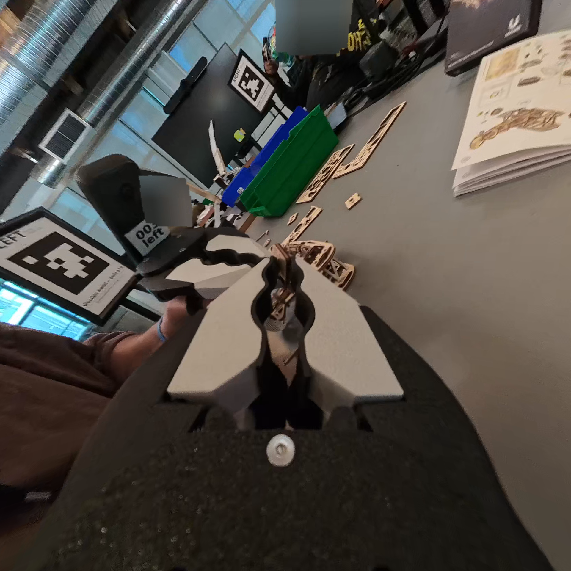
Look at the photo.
true distance the point at (99,186) to the point at (554,122): 0.344 m.
distance between the point at (148,142) and the point at (155,259): 5.673 m.
viewer distance to the point at (473,2): 0.308 m.
